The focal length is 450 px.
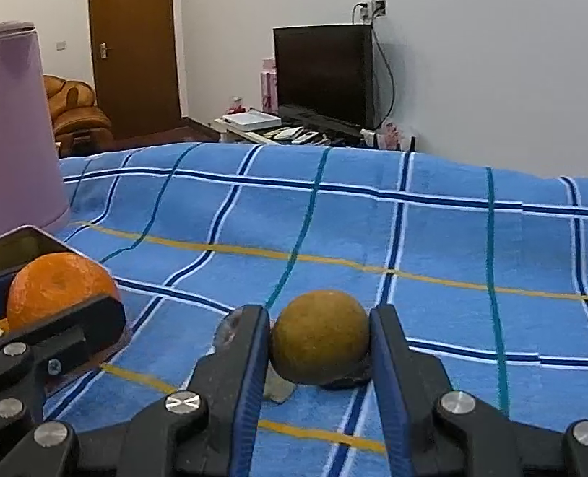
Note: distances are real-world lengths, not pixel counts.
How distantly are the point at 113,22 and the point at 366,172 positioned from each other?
432.0cm

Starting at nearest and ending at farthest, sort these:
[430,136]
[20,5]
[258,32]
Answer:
[430,136] < [258,32] < [20,5]

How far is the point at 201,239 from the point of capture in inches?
15.31

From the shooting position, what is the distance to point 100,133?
316.2cm

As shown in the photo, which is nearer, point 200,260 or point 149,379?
point 149,379

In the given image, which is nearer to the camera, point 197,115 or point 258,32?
point 258,32

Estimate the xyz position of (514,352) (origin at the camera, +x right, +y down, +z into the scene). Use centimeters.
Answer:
(13.1, 7.1, 23.7)

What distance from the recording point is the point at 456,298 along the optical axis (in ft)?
0.96

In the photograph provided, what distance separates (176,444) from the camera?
73mm

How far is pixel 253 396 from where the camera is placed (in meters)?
0.09

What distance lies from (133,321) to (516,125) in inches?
54.60

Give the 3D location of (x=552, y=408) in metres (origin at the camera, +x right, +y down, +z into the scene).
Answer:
(0.134, 0.093, 0.193)

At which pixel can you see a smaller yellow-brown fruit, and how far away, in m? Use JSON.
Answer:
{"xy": [321, 336], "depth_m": 0.110}

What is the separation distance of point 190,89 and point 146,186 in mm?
4037

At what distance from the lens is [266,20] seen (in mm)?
2533

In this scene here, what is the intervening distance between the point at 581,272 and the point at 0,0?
182.97 inches

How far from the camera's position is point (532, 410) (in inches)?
7.69

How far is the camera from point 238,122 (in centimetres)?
232.1
